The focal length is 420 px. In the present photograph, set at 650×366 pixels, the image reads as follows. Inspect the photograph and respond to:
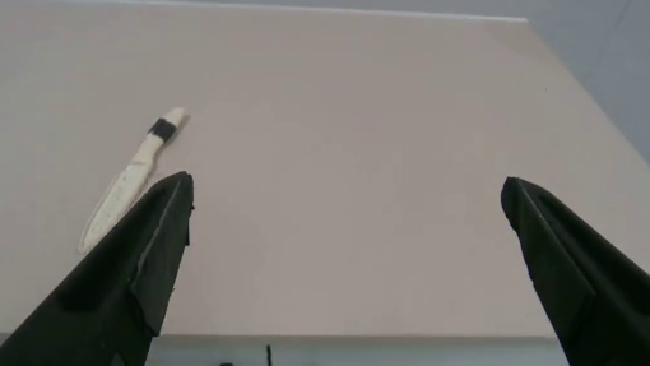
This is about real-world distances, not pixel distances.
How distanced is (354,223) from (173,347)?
0.631 feet

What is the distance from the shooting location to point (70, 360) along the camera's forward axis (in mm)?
63

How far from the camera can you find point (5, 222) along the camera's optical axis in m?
0.38

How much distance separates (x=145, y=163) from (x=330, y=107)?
23.0 cm

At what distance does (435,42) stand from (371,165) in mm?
311

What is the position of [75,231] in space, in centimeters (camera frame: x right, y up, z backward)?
(-23.1, -4.5, -37.7)

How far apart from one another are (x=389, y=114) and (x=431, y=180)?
120mm

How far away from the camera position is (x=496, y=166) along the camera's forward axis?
46.9 centimetres

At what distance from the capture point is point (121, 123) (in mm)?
489

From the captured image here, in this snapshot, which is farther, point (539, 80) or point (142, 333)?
point (539, 80)

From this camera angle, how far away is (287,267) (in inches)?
14.29

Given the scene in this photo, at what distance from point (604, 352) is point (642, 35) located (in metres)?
0.94

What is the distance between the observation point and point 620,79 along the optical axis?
33.50 inches

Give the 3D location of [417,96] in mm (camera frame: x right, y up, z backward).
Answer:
(122, 116, -559)

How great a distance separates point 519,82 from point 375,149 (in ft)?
0.89

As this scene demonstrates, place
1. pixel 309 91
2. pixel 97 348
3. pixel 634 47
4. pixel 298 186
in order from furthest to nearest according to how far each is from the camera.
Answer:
pixel 634 47
pixel 309 91
pixel 298 186
pixel 97 348

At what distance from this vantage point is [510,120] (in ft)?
1.75

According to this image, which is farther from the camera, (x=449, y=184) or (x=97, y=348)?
(x=449, y=184)

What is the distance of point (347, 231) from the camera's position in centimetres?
39.3

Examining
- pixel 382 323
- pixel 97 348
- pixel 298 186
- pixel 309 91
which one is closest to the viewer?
pixel 97 348

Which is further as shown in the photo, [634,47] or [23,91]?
[634,47]

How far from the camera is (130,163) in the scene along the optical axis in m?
0.44

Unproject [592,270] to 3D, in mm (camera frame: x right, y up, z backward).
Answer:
(55, -18, -85)
